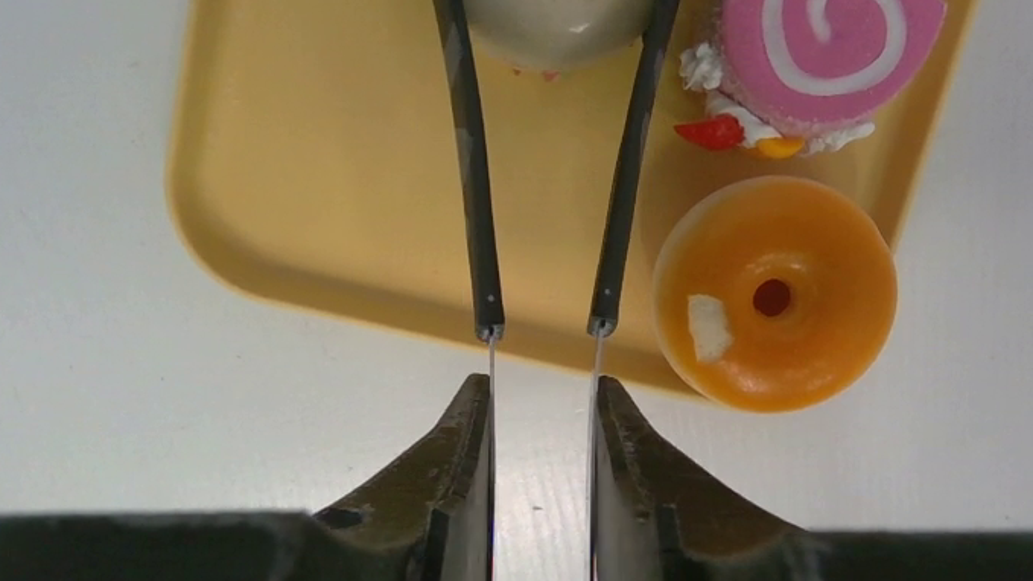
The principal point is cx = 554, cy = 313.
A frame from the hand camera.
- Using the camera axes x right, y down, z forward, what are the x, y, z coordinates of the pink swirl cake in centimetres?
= (7.0, -7.5, 17.0)
